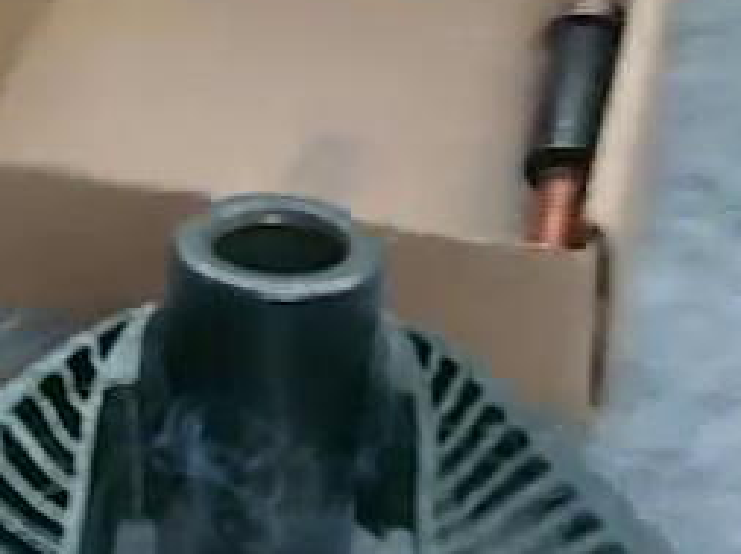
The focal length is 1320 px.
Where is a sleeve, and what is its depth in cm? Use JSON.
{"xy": [270, 391], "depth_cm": 10.8}
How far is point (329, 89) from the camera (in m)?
0.293
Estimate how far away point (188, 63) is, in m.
0.305
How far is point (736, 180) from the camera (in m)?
0.263
